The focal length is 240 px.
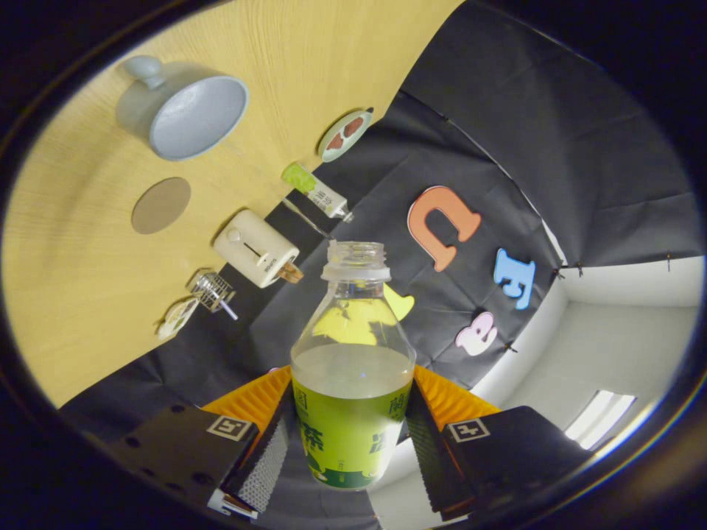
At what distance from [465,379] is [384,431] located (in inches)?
48.64

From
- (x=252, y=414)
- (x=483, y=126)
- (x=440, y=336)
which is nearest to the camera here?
(x=252, y=414)

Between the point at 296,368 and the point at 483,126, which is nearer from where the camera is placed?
the point at 296,368

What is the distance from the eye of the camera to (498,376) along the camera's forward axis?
105.2 centimetres

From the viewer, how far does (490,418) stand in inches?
2.29

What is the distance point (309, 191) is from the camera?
542 millimetres

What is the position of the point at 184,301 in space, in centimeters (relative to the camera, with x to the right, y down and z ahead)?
(-51.4, 12.3, 57.8)

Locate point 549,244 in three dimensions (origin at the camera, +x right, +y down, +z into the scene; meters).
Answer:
(1.098, -0.139, 0.982)

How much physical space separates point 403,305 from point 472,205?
1.798 ft

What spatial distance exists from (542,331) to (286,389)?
1627 millimetres

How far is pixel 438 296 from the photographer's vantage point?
0.91 m

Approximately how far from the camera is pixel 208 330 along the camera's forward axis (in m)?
0.73

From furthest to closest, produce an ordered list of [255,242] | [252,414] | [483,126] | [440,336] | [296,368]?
[440,336]
[483,126]
[255,242]
[296,368]
[252,414]

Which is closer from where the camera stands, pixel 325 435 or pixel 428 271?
pixel 325 435

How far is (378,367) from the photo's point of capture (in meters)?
0.09

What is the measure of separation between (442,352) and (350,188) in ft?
2.88

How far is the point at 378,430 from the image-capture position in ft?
0.28

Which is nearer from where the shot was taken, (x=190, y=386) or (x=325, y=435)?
(x=325, y=435)

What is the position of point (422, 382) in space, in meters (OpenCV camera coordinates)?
(0.035, 0.068, 0.103)

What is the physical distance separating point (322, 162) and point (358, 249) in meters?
0.75

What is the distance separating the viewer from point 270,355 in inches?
31.37

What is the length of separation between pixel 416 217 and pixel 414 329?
1.662 feet

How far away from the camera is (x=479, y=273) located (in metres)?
0.93
